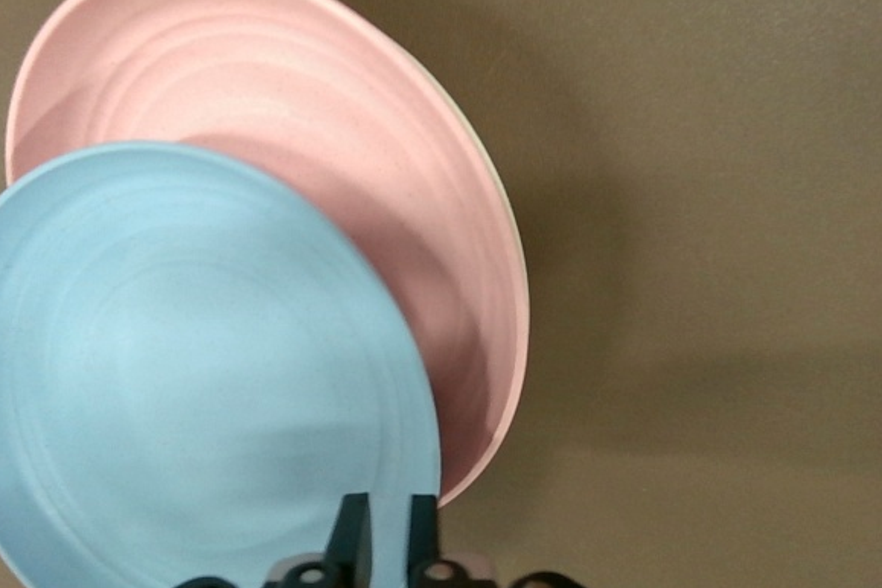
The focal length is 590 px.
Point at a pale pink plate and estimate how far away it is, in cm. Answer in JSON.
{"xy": [287, 113], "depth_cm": 18.7}
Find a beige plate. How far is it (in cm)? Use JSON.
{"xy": [495, 183], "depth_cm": 16.5}
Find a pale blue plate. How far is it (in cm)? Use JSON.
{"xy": [180, 387], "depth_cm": 20.7}
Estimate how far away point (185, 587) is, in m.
0.110
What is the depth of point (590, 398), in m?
0.204
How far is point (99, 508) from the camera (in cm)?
22.0
